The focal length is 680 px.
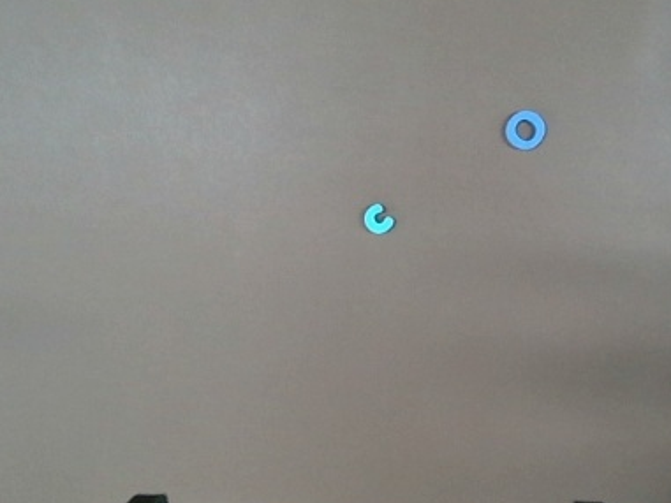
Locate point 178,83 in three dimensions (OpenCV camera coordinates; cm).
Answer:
(-13.1, -14.2, 60.2)

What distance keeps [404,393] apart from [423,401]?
2.0 cm

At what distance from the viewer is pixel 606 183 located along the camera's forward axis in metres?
0.583

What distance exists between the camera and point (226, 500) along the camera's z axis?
639 mm

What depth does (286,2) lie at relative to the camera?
58.8cm

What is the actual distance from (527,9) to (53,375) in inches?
20.72

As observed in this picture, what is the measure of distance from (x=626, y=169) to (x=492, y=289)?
0.521 feet

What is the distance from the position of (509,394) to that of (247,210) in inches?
11.37

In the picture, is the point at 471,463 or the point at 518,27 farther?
the point at 471,463

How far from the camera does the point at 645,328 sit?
0.594 m

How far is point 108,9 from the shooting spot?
1.966ft

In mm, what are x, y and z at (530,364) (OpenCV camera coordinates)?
(179, 104, 605)

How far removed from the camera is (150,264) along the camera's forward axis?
0.620m

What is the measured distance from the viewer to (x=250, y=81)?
59.7cm

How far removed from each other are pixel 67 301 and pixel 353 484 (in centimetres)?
30.4

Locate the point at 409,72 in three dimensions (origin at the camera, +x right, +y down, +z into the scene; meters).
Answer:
(0.064, -0.153, 0.586)

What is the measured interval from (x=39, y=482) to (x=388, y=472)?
1.050 feet

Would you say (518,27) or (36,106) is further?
(36,106)

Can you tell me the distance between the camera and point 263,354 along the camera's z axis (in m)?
0.622

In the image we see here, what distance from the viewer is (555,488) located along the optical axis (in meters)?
0.616
